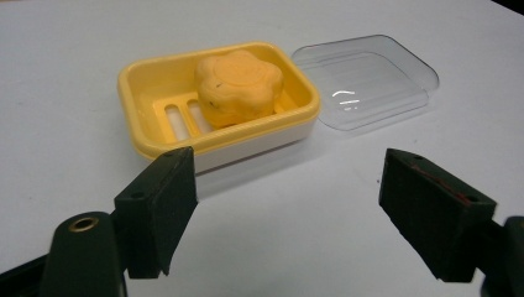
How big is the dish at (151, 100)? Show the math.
Physical span ≈ 12.7 cm
Opposite edges: (127, 123), (315, 91)
Span in pixels = √((315 − 127)² + (123 − 91)²) = 191 px
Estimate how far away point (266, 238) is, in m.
0.161
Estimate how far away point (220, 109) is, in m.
0.175
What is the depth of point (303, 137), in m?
0.214
